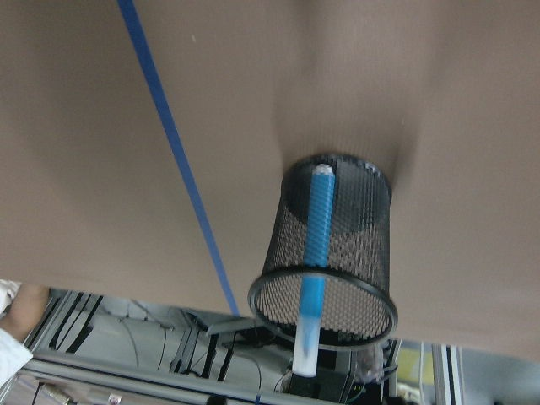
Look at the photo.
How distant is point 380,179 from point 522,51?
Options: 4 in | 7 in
4 in
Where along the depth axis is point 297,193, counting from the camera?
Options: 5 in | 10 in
10 in
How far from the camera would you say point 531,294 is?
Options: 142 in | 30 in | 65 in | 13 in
13 in
